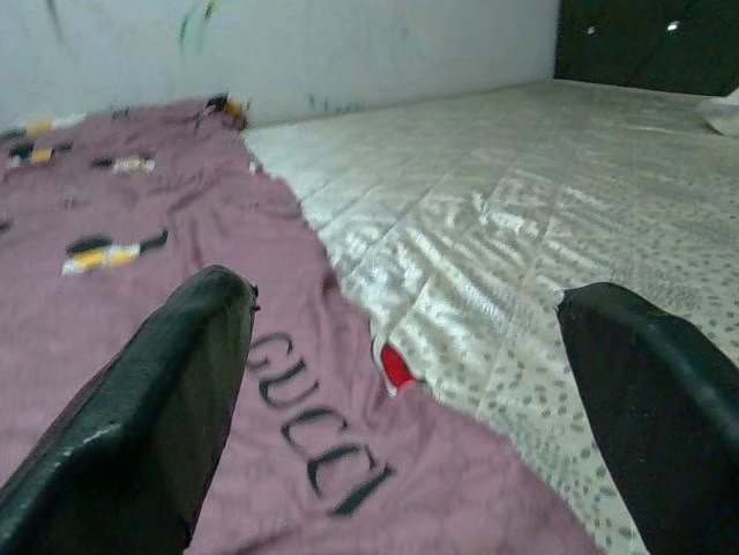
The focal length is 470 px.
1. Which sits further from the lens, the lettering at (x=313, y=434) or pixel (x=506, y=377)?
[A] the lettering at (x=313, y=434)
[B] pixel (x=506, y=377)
[B]
